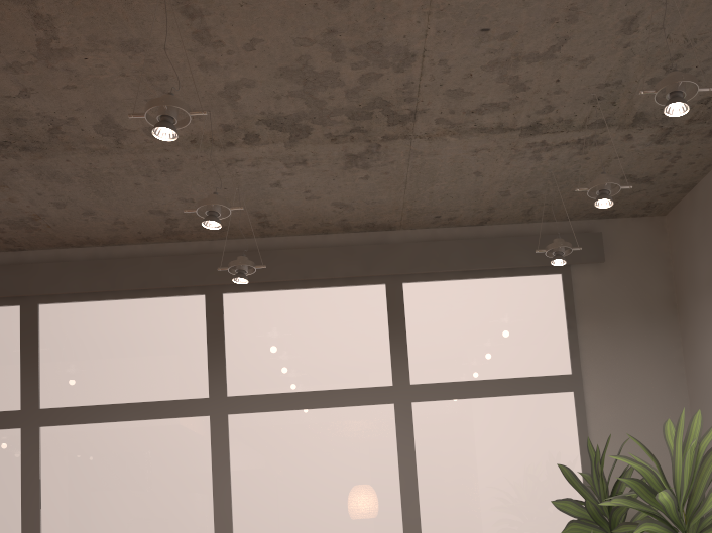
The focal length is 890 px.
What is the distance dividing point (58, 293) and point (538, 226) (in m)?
2.74

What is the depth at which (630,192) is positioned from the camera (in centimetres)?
481

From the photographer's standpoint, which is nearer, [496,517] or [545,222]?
[496,517]

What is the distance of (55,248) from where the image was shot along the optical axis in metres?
5.16

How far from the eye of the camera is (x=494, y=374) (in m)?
4.95

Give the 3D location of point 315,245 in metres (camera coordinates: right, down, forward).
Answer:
(-0.23, -0.12, 5.17)

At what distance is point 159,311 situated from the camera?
5064mm

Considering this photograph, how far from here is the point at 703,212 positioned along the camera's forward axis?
4.66 metres

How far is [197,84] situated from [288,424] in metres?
2.13

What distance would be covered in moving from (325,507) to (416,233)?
1646 mm

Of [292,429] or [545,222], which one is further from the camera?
[545,222]

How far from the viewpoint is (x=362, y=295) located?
5083mm

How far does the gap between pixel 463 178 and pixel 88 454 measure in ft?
8.20

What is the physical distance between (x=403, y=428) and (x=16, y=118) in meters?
2.48

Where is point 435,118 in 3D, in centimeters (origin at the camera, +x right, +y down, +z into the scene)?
(33, -61, 380)

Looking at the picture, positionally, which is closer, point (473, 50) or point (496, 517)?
point (473, 50)

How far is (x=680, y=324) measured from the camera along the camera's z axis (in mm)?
5019

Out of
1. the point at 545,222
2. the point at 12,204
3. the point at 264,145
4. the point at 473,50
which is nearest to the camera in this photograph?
the point at 473,50

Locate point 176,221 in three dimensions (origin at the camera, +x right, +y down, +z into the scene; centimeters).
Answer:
(-95, -23, 484)

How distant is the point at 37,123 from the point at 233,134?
0.76m

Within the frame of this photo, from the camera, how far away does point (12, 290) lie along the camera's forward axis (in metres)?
5.06

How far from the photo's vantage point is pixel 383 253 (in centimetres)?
511

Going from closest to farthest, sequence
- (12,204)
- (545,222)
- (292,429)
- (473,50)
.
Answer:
(473,50)
(12,204)
(292,429)
(545,222)
